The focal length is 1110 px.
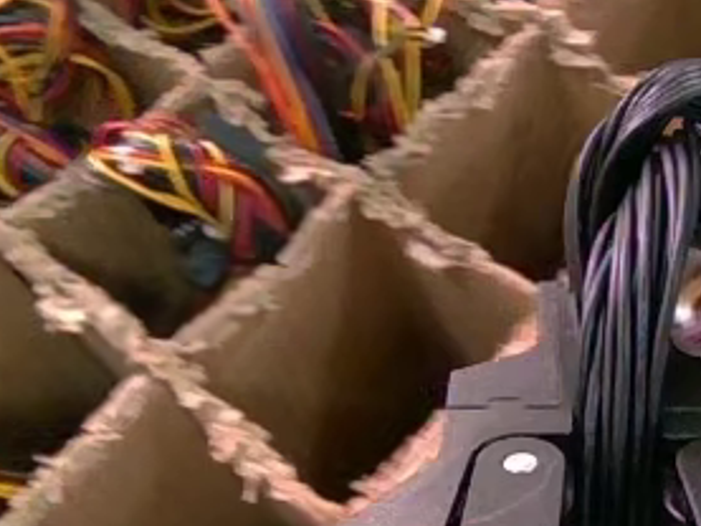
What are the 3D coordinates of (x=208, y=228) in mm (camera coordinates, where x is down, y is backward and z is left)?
(-11, -390, 47)

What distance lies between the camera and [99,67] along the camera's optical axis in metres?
0.459

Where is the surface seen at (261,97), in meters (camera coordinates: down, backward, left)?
(-0.061, -0.423, 0.031)

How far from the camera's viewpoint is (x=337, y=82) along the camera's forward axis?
394 mm

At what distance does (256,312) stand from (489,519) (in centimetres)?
26.6

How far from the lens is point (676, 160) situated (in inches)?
5.17

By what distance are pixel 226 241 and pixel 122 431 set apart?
0.073 metres

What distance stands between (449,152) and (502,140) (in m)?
0.027

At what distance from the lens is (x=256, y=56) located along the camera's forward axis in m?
0.378

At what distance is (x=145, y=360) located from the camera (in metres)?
0.353

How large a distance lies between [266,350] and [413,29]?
126 millimetres

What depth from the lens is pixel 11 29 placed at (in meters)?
0.431

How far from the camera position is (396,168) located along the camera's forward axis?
1.262 ft

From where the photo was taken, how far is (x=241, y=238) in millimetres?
373

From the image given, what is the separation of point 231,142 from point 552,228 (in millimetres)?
148

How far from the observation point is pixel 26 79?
17.06 inches

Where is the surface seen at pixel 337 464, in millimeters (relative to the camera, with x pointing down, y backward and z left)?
(80, -443, 4)
